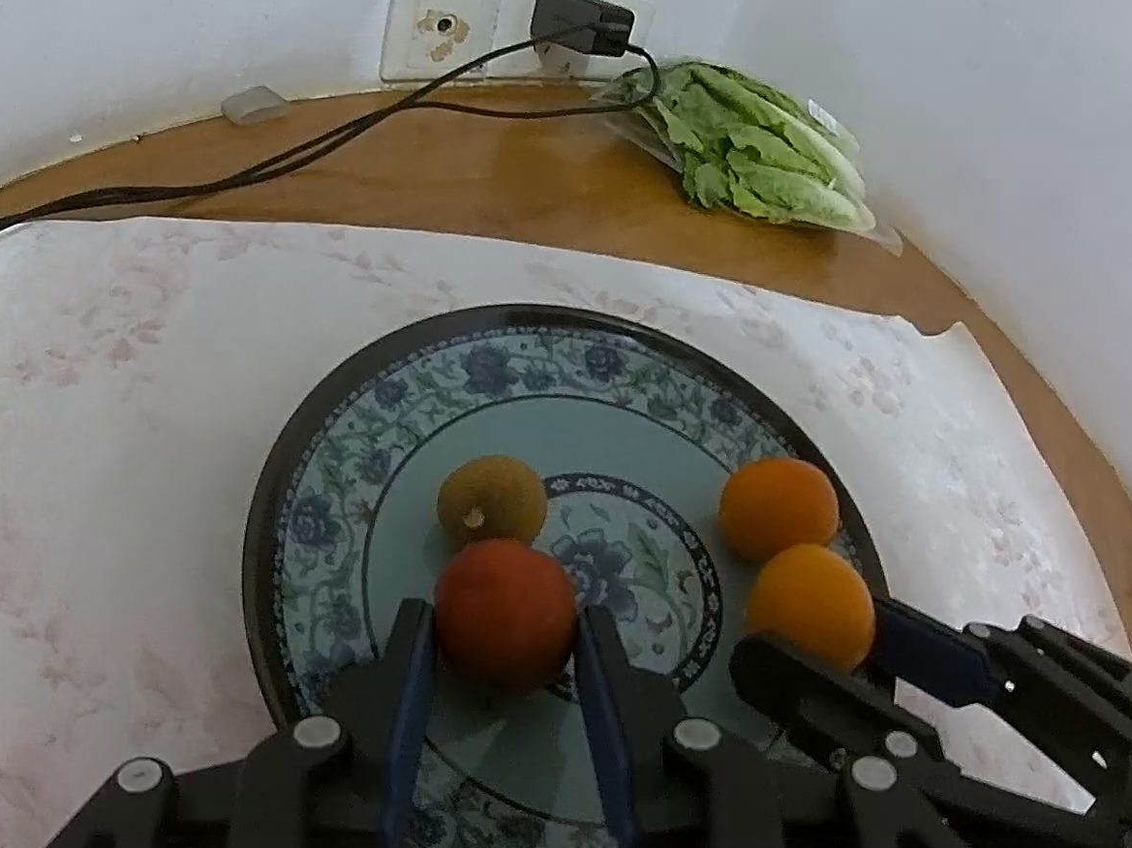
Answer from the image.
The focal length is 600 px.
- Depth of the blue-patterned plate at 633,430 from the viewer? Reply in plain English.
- It's about 183mm away.
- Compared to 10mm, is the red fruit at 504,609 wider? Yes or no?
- Yes
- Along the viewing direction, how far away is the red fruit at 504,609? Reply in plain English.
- I'd say 108mm.
